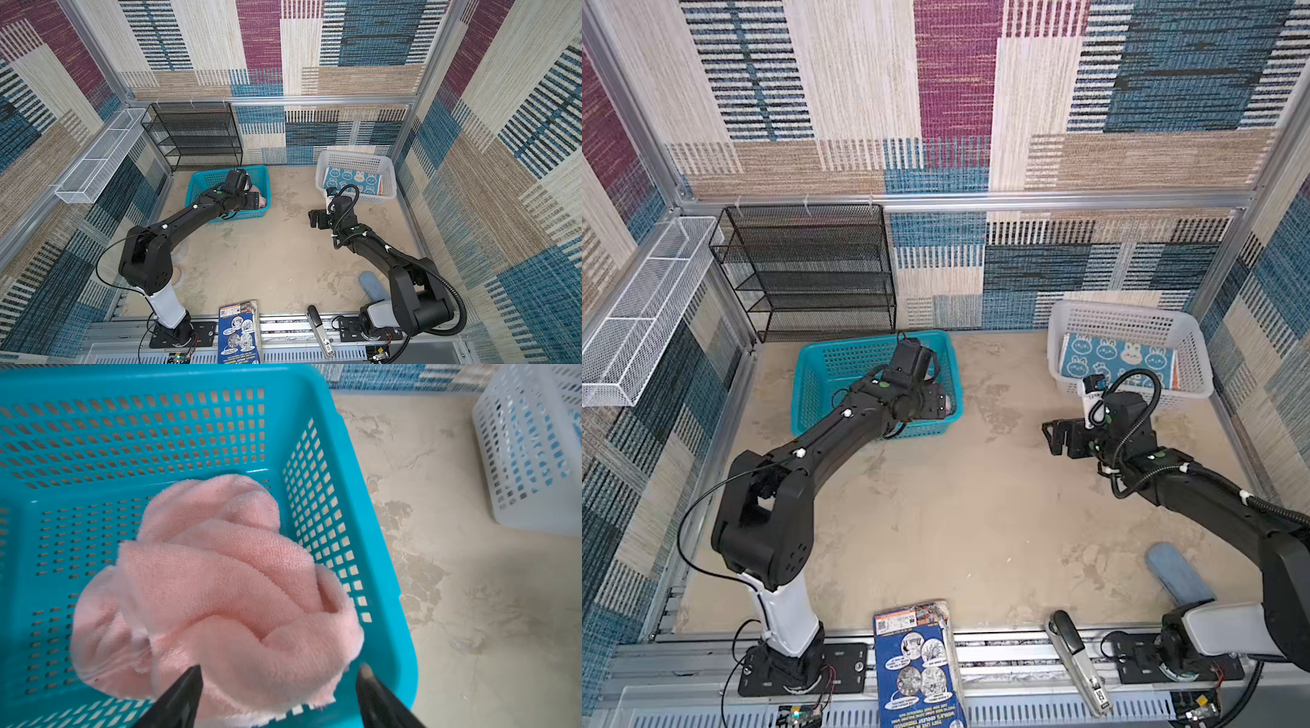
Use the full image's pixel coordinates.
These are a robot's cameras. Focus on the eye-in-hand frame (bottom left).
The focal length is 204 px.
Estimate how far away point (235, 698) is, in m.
0.115
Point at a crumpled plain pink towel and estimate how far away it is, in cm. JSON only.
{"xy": [221, 585], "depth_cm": 14.5}
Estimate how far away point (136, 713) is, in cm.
15.5
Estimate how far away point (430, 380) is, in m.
0.356
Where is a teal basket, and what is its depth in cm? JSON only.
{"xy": [330, 458], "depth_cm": 16.3}
